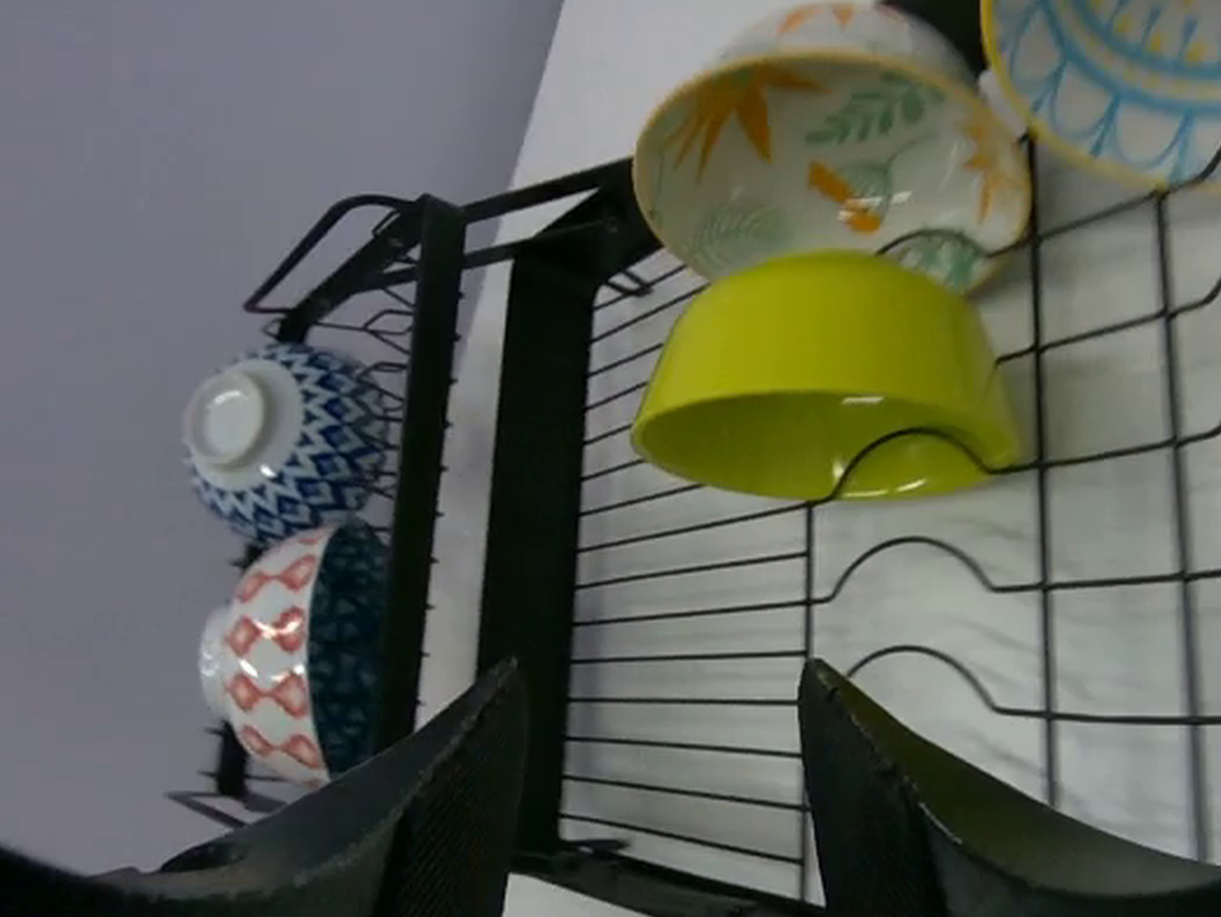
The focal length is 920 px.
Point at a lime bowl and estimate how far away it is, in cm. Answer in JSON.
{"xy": [831, 375], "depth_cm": 22.1}
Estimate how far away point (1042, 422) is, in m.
0.273
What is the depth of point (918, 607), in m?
0.299
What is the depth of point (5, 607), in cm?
55.5
